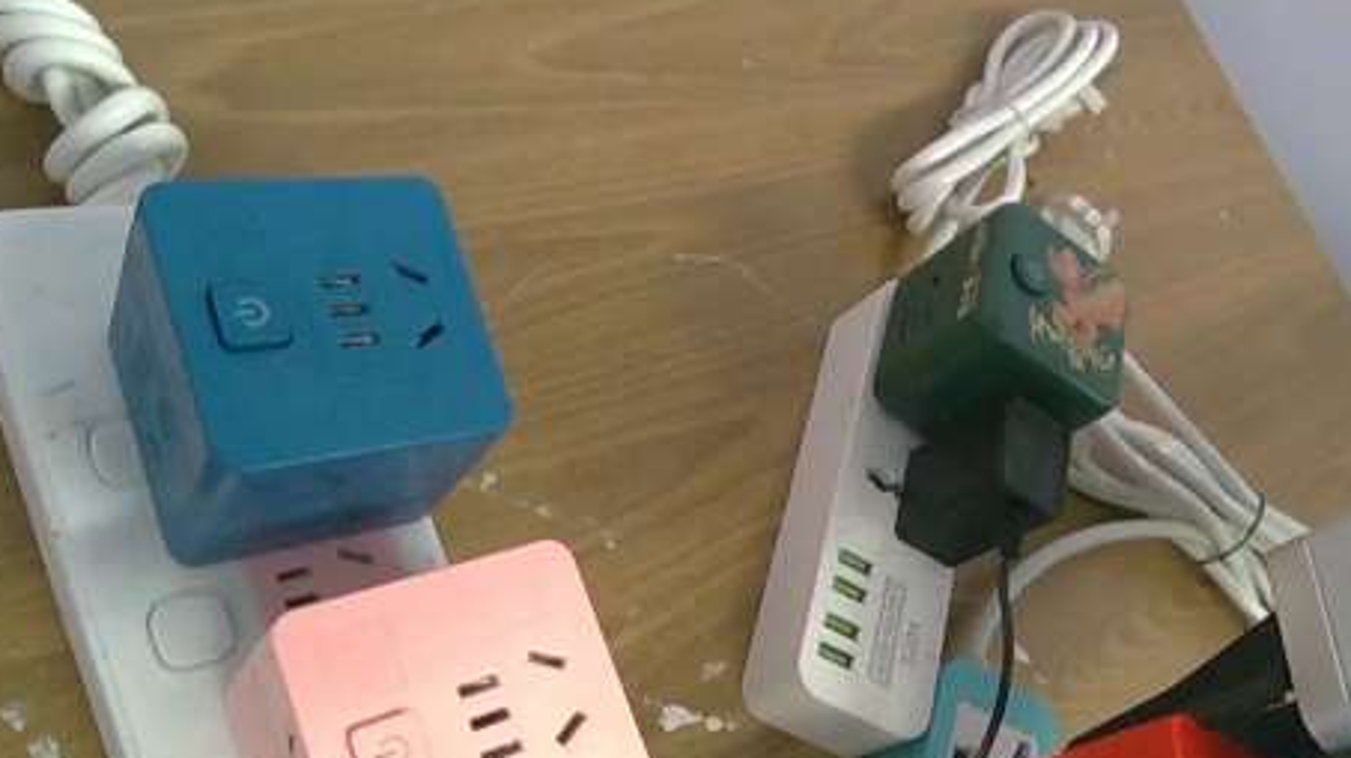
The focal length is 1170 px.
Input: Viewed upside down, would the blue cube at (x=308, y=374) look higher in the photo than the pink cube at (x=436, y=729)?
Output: no
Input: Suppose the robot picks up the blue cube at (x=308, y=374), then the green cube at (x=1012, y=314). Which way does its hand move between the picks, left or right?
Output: right
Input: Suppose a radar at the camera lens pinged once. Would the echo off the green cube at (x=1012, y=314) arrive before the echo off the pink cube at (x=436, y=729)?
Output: no
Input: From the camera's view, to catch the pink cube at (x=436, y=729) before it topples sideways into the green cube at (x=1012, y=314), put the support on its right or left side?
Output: right
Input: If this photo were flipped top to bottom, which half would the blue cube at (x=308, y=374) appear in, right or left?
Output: left
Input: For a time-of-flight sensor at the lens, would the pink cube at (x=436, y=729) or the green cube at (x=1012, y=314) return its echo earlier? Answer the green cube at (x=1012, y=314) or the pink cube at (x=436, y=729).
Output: the pink cube
